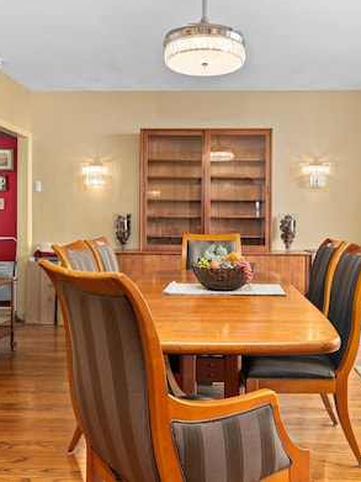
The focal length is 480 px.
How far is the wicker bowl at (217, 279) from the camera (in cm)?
242.8
